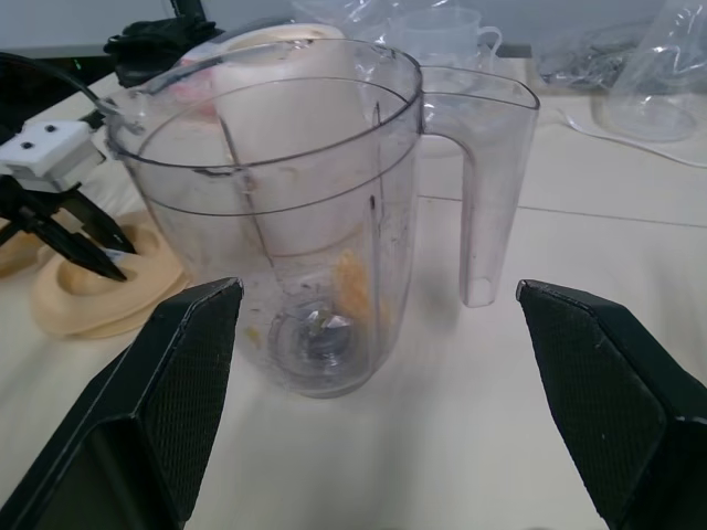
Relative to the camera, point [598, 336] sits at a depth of 7.0 cm.
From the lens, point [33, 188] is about 28.9 cm away.
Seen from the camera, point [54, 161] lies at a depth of 27.9 cm.
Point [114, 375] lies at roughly 6.2 cm from the camera.
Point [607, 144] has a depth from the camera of 43.0 cm.
